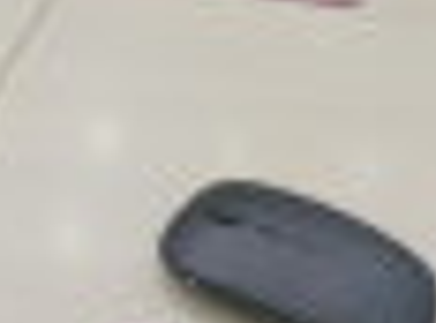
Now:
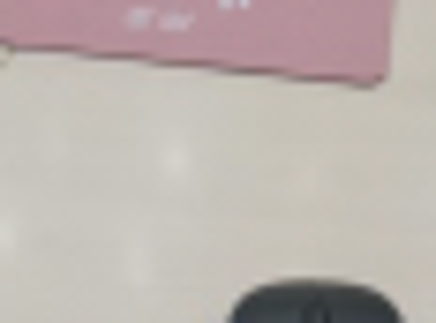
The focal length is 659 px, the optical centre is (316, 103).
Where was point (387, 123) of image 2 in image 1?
[365, 32]
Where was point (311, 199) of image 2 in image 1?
[317, 74]
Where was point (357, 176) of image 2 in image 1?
[347, 62]
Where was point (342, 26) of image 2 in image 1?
out of view
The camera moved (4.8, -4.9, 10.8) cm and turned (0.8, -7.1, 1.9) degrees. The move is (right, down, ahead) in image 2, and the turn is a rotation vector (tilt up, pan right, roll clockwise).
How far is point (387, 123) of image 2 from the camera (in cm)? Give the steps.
In image 1: (365, 32)
Lens distortion: small
Corrected for the turn = (365, 32) rotated by (-0.8, 7.1, -1.9) degrees = (446, 37)
Shift in y = 37 - 123 = -86 px
Pixels from centre = 37 - 103 = -66 px
Depth = (focal length * move down - pixels from centre * move ahead) / shift = (659 * (-4.9) - (-66) * 10.8) / (-86) = (-3229.1 - (-712.8)) / (-86) = -2516.3 / (-86) = 29.3 cm
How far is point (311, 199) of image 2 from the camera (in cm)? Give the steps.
In image 1: (317, 74)
Lens distortion: small
Corrected for the turn = (317, 74) rotated by (-0.8, 7.1, -1.9) degrees = (398, 82)
Shift in y = 82 - 199 = -117 px
Pixels from centre = 82 - 103 = -21 px
Depth = (focal length * move down - pixels from centre * move ahead) / shift = (659 * (-4.9) - (-21) * 10.8) / (-117) = (-3229.1 - (-226.8)) / (-117) = -3002.3 / (-117) = 25.7 cm
